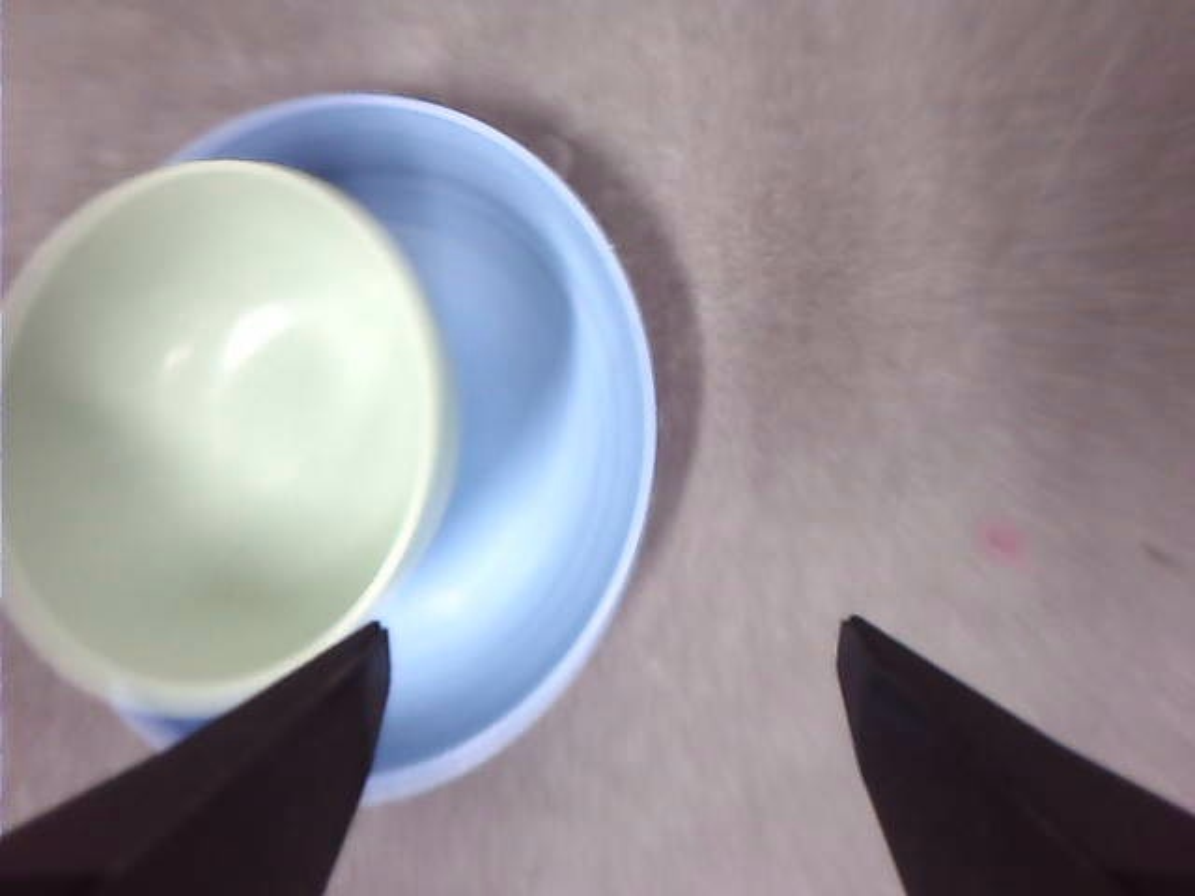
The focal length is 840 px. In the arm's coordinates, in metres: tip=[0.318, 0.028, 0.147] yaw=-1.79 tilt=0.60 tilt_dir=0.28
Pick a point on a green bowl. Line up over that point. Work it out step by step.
Green bowl: at (230, 409)
Where the gripper would land: (744, 613)
Offset right in the image ≈ -0.161 m
Offset up in the image ≈ 0.060 m
Image right, in the arm's axes = (cos(yaw), sin(yaw)) = (cos(-1.79), sin(-1.79)) = (-0.217, -0.976)
Image up, in the arm's axes = (-sin(yaw), cos(yaw)) = (0.976, -0.217)
Move = offset right · image right + offset up · image up = -0.161 · (-0.217, -0.976) + 0.060 · (0.976, -0.217) = (0.093, 0.144) m
New position = tip + move = (0.318, 0.028) + (0.093, 0.144) = (0.411, 0.172) m
Length of the move = √(0.093² + 0.144²) = 0.171 m
Lined up before moving (within 0.02 m)? 0.171 ≥ 0.02, so no
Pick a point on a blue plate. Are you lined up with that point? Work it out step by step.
Blue plate: at (508, 602)
Where the gripper would land: (744, 613)
Offset right in the image ≈ -0.068 m
Offset up in the image ≈ 0.001 m
Image right, in the arm's axes = (cos(yaw), sin(yaw)) = (cos(-1.79), sin(-1.79)) = (-0.217, -0.976)
Image up, in the arm's axes = (-sin(yaw), cos(yaw)) = (0.976, -0.217)
Move = offset right · image right + offset up · image up = -0.068 · (-0.217, -0.976) + 0.001 · (0.976, -0.217) = (0.016, 0.066) m
New position = tip + move = (0.318, 0.028) + (0.016, 0.066) = (0.334, 0.094) m
Length of the move = √(0.016² + 0.066²) = 0.068 m
Lined up (within 0.02 m)? 0.068 ≥ 0.02, so no
